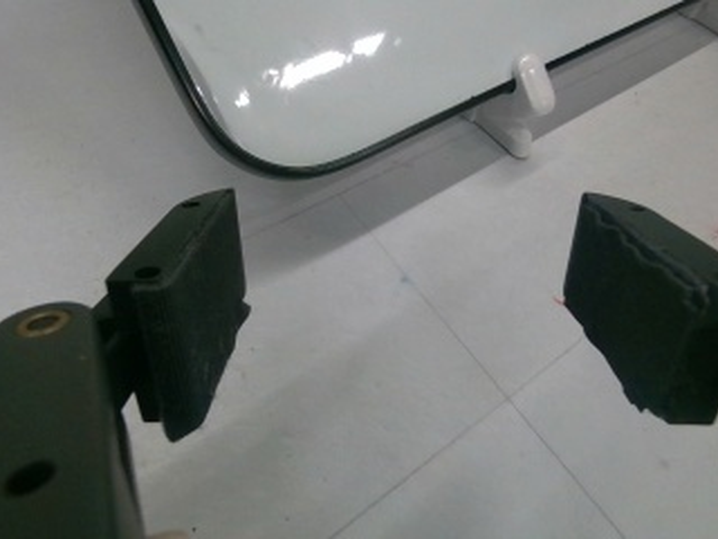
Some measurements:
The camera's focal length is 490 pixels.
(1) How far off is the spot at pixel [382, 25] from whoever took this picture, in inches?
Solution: 6 in
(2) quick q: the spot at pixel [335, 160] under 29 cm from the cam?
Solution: Yes
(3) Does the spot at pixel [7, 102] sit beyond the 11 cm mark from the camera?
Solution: Yes
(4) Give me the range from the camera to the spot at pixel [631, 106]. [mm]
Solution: 222 mm
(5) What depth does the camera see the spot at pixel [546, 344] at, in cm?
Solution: 15 cm
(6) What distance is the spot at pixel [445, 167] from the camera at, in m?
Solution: 0.19 m
